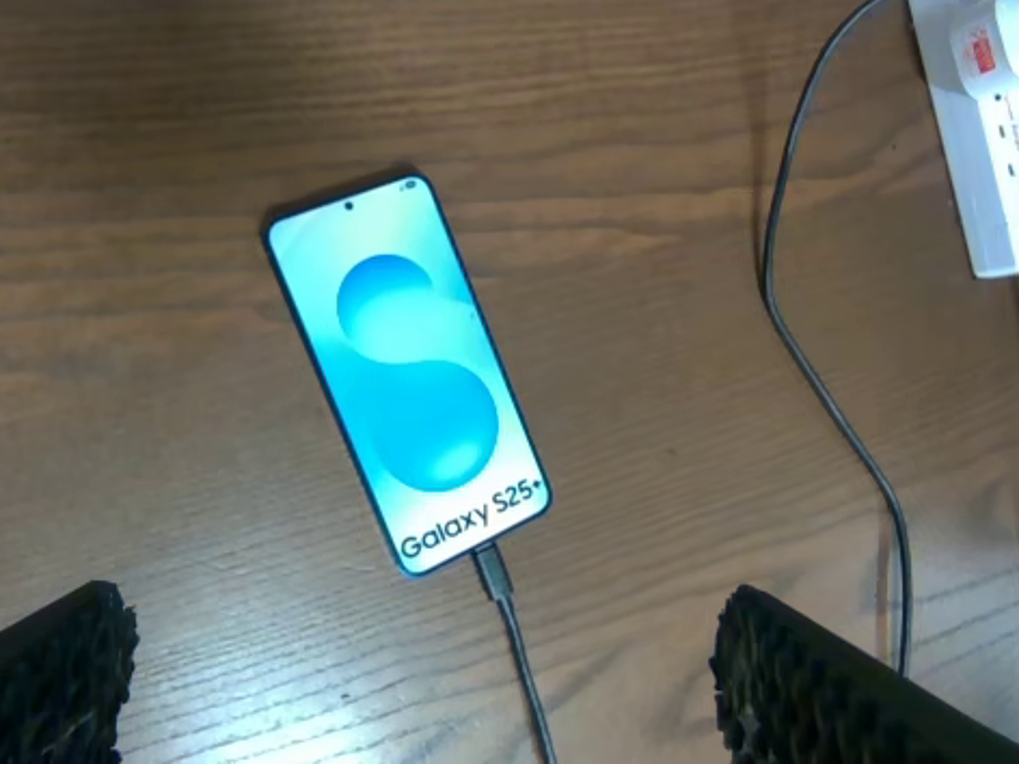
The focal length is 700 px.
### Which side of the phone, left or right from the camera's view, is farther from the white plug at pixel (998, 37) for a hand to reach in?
Left

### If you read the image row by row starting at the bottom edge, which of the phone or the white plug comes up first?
The phone

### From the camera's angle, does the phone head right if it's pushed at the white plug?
Yes

